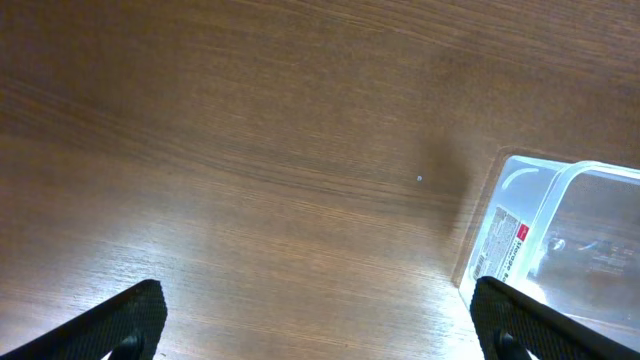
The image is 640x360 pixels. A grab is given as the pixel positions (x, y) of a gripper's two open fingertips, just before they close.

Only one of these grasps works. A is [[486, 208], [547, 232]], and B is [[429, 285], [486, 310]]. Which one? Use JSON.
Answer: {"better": "A", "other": "misses"}

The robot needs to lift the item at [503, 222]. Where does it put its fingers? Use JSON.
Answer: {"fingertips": [[488, 204], [549, 230]]}

